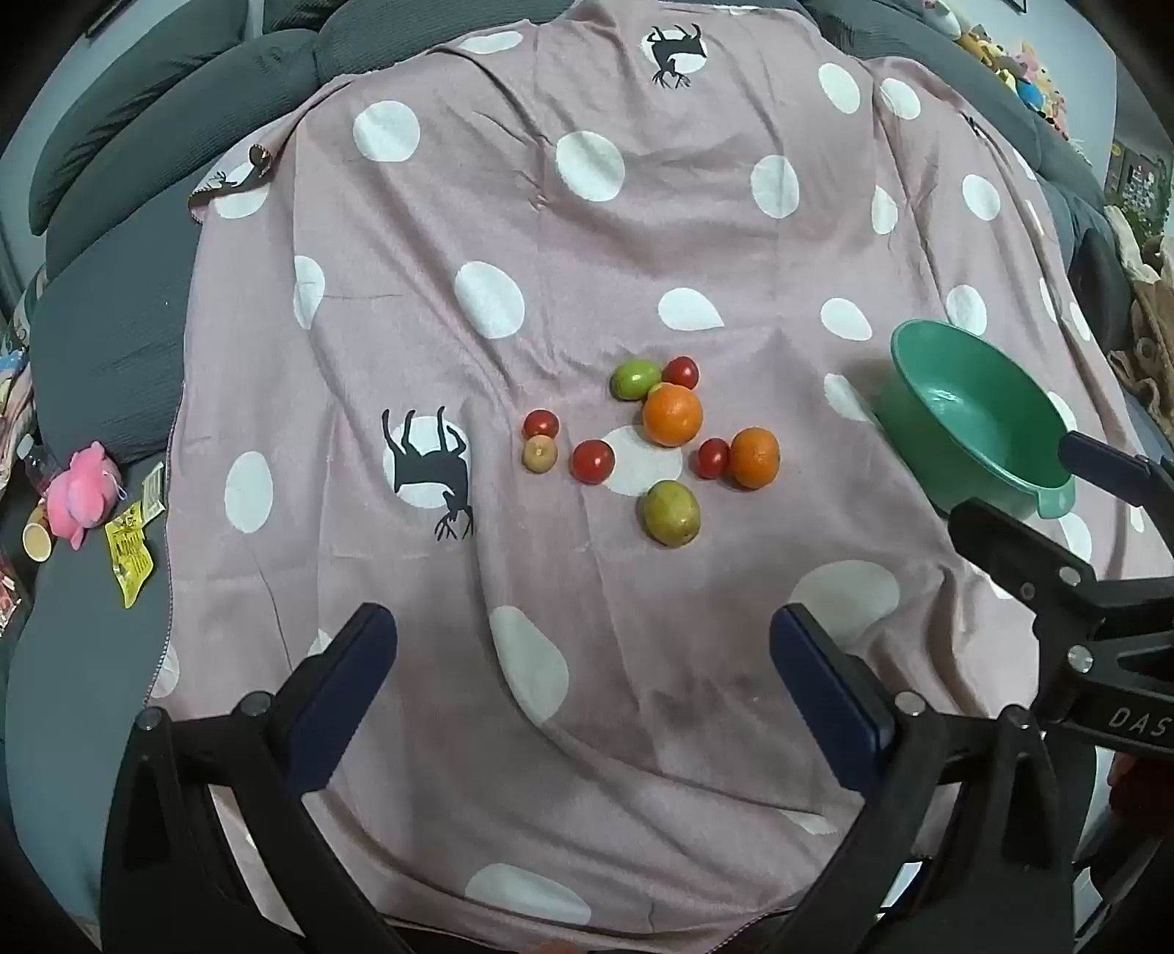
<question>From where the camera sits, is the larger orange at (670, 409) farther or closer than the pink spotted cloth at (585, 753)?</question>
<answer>farther</answer>
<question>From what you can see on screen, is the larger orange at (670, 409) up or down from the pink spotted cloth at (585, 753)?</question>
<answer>up</answer>
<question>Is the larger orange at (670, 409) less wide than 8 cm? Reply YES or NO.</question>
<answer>YES</answer>
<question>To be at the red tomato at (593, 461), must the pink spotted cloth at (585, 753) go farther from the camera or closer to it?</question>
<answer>farther</answer>
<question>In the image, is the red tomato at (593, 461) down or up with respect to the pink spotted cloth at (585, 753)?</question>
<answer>up</answer>
